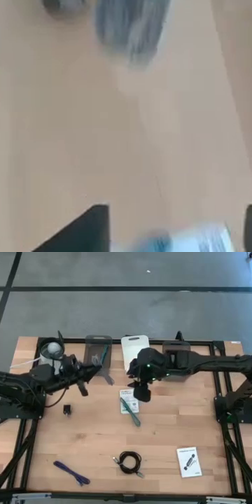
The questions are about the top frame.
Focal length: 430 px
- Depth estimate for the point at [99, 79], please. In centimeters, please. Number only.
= 38.2
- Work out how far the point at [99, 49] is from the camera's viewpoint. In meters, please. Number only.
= 0.395
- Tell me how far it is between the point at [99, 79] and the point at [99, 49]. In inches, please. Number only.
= 1.2
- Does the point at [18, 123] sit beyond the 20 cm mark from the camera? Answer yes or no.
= Yes.
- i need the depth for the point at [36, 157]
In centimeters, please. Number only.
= 35.5
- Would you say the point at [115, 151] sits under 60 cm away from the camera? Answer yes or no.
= Yes.
